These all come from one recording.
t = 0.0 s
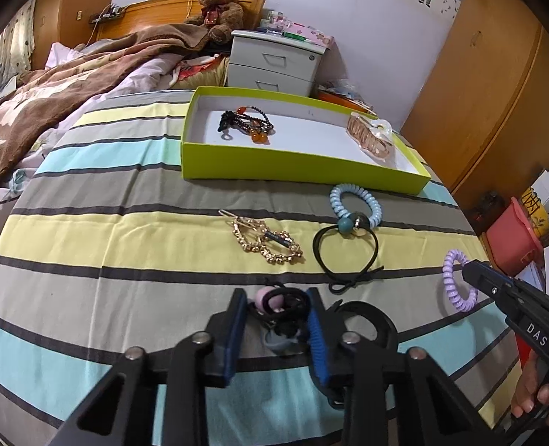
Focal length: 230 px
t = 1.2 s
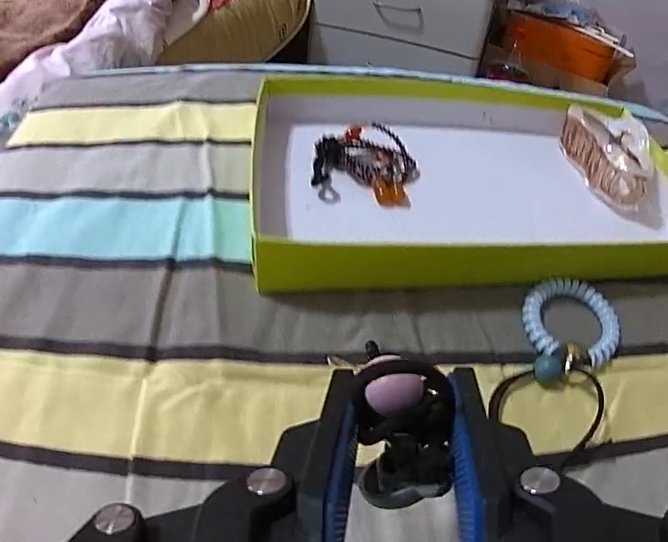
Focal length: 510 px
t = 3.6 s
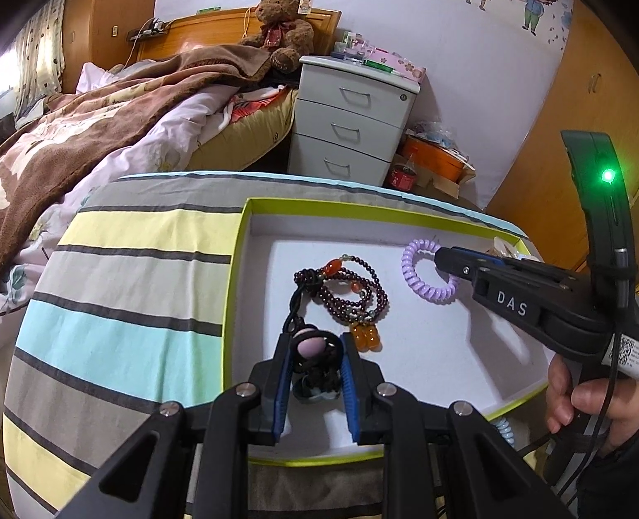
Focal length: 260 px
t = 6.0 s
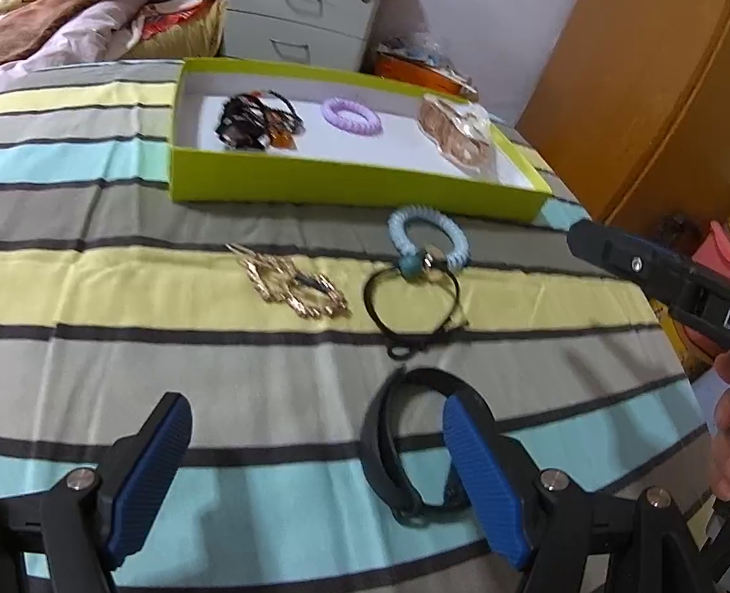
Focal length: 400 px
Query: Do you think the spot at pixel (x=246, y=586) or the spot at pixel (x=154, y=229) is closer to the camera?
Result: the spot at pixel (x=246, y=586)
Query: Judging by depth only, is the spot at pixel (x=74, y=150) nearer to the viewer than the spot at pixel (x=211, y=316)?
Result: no
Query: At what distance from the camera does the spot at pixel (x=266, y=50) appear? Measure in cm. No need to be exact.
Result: The depth is 90 centimetres.
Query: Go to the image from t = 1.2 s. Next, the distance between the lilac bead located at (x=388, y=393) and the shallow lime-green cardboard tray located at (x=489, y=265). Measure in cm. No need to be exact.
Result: 14 centimetres or so.
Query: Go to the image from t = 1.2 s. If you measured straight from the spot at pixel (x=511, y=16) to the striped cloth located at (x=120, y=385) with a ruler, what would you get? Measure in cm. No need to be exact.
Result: Close to 126 centimetres.
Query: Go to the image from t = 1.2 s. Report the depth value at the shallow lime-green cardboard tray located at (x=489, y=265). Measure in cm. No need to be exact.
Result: I'd say 23 centimetres.
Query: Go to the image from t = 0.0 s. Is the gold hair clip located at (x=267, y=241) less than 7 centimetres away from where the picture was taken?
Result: no
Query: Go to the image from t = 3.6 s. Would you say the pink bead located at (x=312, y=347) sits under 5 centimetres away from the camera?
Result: no
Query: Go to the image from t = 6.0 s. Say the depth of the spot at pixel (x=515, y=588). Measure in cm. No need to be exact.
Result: The camera is 13 centimetres from the spot at pixel (x=515, y=588).
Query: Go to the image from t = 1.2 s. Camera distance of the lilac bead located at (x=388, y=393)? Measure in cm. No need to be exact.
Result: Estimated at 11 centimetres.
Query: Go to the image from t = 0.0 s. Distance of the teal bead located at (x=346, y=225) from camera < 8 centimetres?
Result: no
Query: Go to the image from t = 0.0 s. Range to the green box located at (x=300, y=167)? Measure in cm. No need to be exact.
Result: Close to 19 centimetres.
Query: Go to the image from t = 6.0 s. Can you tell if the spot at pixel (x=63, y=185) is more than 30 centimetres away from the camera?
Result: no
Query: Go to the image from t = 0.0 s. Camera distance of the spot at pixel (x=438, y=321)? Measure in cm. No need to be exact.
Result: The camera is 14 centimetres from the spot at pixel (x=438, y=321).
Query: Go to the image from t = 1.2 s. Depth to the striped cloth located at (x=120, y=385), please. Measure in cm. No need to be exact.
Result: I'd estimate 20 centimetres.
